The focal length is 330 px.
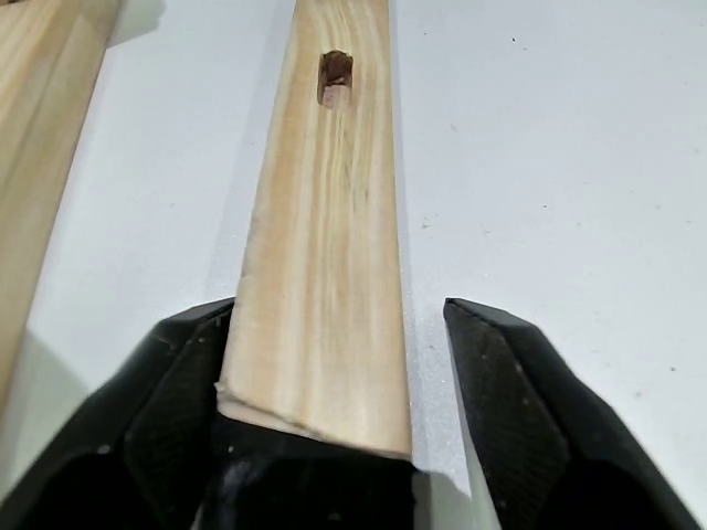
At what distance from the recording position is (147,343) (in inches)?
2.62

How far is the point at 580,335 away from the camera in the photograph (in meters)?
0.100

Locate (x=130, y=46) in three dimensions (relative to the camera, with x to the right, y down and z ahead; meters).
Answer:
(-0.104, -0.112, 0.157)

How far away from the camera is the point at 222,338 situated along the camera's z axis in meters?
0.080

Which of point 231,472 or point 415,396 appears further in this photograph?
point 415,396

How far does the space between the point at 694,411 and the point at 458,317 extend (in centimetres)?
7.1

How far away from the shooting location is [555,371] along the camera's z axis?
6.2 centimetres

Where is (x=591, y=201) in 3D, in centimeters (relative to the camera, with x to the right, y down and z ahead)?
(8.4, -2.9, 11.8)

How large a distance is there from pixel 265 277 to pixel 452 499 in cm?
7.2

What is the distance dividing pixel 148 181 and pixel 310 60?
0.074 meters

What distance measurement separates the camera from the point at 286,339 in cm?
7.7

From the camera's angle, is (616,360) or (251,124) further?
(251,124)

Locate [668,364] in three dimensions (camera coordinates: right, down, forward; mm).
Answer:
(92, 23, 96)

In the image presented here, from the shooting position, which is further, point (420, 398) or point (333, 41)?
point (333, 41)

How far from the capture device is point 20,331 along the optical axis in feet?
0.341

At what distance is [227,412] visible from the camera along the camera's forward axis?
7.0cm

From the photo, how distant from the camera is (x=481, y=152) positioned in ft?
0.416

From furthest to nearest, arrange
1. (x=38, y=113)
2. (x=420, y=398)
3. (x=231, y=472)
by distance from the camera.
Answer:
(x=38, y=113) > (x=420, y=398) > (x=231, y=472)

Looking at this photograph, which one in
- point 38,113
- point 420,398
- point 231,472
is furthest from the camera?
point 38,113

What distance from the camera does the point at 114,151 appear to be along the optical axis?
13.2 centimetres

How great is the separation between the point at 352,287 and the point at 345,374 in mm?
22

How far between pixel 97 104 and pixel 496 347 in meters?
0.182

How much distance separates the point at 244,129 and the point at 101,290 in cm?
7.9
